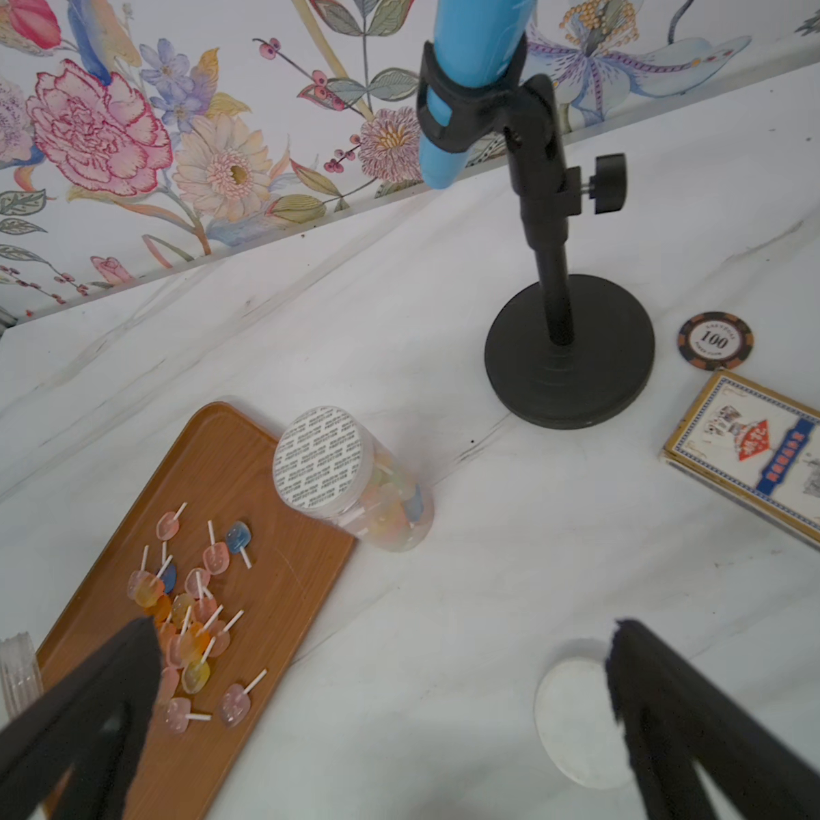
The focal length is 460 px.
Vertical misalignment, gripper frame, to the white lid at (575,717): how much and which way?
16.1 cm down
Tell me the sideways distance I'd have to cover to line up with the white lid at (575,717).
9.9 cm to the right
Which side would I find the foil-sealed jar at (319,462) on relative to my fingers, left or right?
left
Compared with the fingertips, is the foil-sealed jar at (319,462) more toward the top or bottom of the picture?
top
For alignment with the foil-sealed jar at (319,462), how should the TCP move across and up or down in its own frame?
3.5 cm to the left and 4.7 cm down
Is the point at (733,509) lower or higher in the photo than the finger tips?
higher
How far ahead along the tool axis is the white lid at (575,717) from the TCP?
around 8.2 cm
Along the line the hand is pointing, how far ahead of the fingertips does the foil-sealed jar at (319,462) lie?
around 13.3 cm
